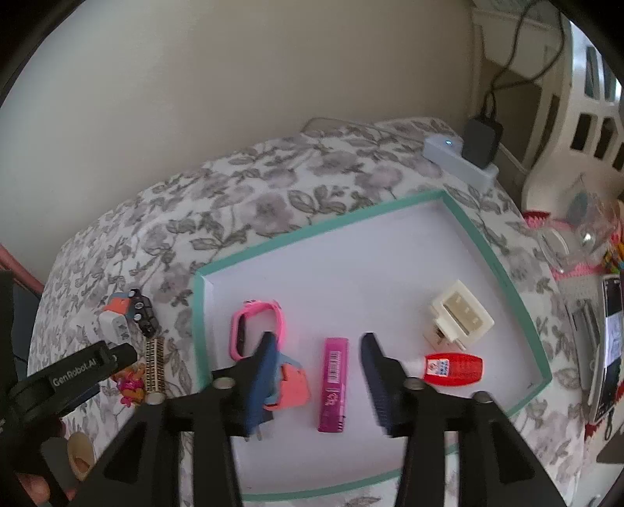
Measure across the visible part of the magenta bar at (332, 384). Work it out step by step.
True span ≈ 1.9 cm
Opposite edges: (321, 384), (346, 386)
Apparent span = √((346 − 321)² + (386 − 384)²) = 25 px
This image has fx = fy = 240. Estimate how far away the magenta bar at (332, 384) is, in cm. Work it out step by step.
Depth = focal length × true span / apparent span = 240 × 1.9 / 25 = 18.2 cm
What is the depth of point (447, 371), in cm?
15.4
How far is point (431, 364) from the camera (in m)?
0.159
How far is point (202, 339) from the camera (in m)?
0.209
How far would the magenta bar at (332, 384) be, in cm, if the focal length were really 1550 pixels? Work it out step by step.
Depth = focal length × true span / apparent span = 1550 × 1.9 / 25 = 117.8 cm
